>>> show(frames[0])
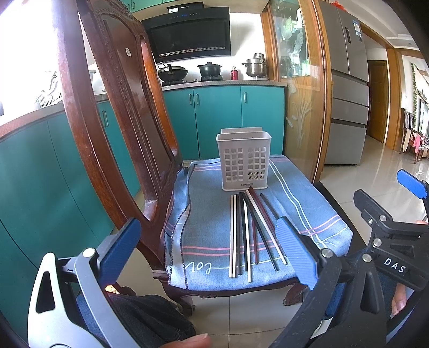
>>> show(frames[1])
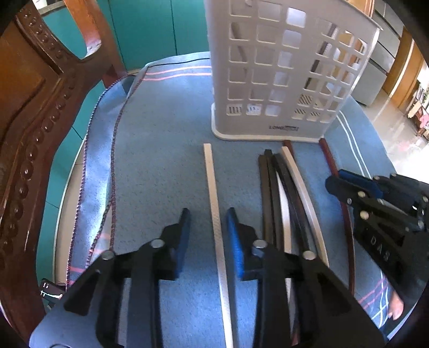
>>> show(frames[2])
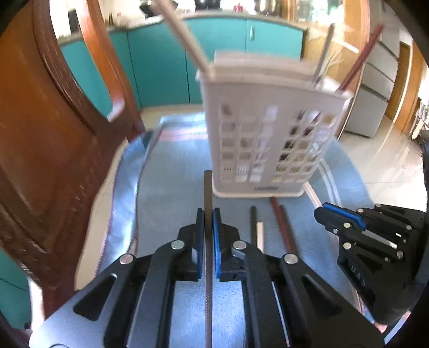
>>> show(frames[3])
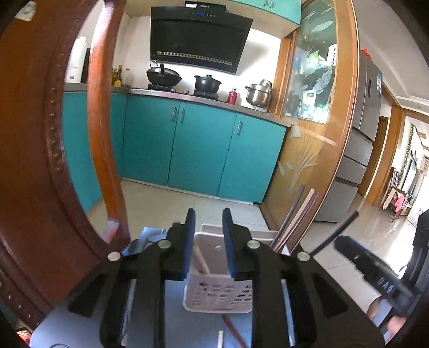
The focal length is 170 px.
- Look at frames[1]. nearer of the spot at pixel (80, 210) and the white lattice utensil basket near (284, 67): The white lattice utensil basket near (284, 67).
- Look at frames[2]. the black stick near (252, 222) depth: 0.19 m.
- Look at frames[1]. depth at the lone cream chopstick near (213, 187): 0.14 m.
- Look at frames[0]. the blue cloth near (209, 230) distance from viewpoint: 0.34 m.
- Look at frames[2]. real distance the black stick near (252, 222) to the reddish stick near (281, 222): 0.04 m.
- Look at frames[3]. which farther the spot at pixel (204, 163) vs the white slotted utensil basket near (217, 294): The spot at pixel (204, 163).
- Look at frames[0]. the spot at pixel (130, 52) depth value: 0.28 m.
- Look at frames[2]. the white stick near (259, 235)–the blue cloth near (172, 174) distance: 0.15 m.
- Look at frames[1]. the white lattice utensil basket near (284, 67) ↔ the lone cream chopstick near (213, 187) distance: 0.11 m.
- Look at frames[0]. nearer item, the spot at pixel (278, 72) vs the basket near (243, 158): The basket near (243, 158).
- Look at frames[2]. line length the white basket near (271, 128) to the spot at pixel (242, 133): 0.03 m.
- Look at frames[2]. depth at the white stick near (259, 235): 0.18 m.
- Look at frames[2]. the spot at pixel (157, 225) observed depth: 0.19 m.
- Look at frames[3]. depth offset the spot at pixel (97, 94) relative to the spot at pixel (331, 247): -0.85 m.
